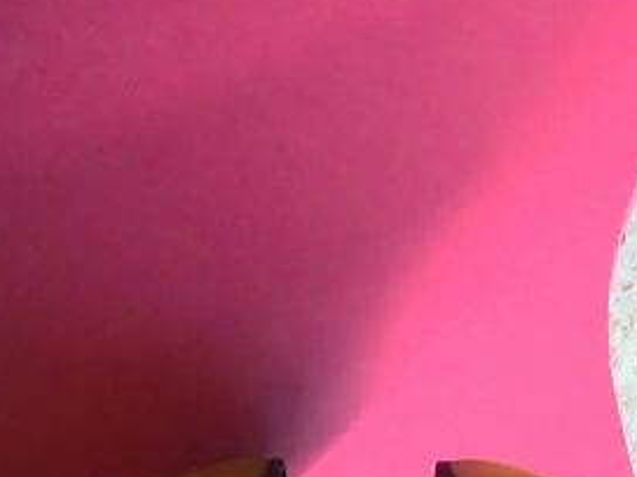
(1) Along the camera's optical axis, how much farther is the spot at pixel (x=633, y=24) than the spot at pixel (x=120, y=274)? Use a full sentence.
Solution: The offset in depth of the spot at pixel (x=633, y=24) relative to the spot at pixel (x=120, y=274) is 0.048 metres.
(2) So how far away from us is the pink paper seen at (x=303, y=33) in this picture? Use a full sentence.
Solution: Looking through the camera, the pink paper seen at (x=303, y=33) is about 0.078 metres away.
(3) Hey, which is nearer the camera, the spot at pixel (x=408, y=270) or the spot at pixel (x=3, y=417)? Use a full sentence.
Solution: Of the spot at pixel (x=408, y=270) and the spot at pixel (x=3, y=417), the one in front from the camera's view is the spot at pixel (x=3, y=417).
